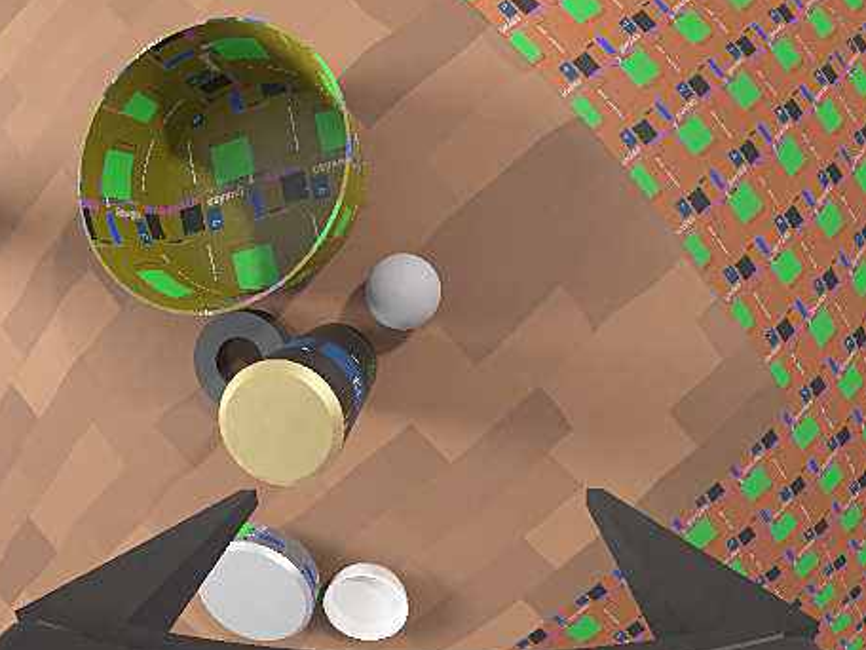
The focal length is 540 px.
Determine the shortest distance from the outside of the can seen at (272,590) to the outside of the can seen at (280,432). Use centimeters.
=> 9.9 cm
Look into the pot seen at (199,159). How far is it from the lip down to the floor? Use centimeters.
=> 8.9 cm
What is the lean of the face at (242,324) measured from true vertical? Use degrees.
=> 89°
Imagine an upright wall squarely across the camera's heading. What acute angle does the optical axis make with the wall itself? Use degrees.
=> 7°
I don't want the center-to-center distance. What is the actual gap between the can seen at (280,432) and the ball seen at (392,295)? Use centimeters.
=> 1.6 cm
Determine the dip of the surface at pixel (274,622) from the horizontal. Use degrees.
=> 0°
